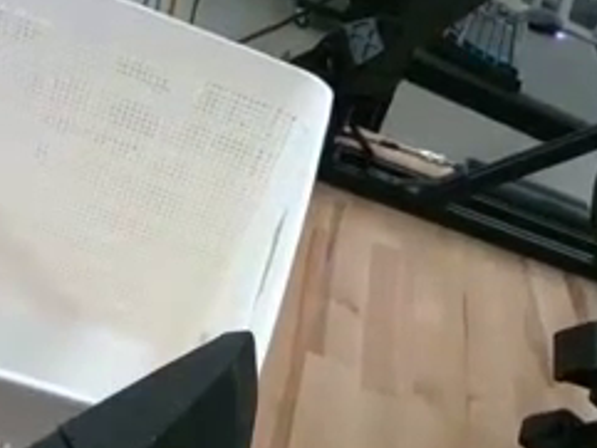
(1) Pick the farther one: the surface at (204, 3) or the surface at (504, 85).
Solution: I'd go with the surface at (204, 3).
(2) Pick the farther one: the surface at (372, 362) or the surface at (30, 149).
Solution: I'd go with the surface at (372, 362).
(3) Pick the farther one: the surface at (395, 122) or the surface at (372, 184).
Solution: I'd go with the surface at (395, 122).
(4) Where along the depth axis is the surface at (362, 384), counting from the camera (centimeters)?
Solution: Around 59 cm.
